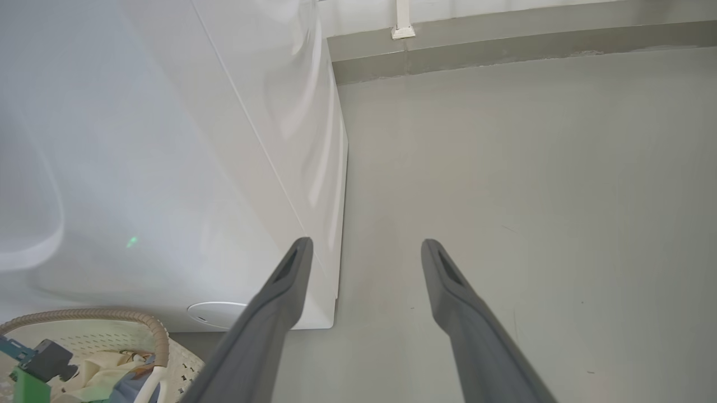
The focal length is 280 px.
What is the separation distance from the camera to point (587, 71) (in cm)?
70.2

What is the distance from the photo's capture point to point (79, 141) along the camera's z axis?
130mm

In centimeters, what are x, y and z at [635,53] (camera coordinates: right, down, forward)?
(78.3, -42.1, 72.7)

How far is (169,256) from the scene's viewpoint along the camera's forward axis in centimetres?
21.4

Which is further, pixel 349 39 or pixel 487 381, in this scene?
pixel 349 39

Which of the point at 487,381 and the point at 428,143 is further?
the point at 428,143

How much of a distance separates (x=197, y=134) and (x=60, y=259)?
8.44 inches

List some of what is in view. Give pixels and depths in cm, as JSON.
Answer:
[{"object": "washing machine", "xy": [168, 168], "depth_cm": 14.4}, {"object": "basket", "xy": [112, 317], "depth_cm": 29.4}, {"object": "grey skirting", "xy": [504, 51], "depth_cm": 77.0}]

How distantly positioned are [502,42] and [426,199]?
1.906 ft

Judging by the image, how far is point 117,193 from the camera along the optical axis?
15.9cm

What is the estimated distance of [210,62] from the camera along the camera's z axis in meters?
0.141

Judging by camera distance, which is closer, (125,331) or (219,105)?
(219,105)

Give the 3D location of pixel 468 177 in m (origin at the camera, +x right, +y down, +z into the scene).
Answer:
(0.209, -0.046, 0.520)

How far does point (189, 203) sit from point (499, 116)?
0.665 m

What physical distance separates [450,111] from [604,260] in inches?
17.57

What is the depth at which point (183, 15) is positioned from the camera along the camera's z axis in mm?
122

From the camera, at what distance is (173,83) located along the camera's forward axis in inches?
4.57

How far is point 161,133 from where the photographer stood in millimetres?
127
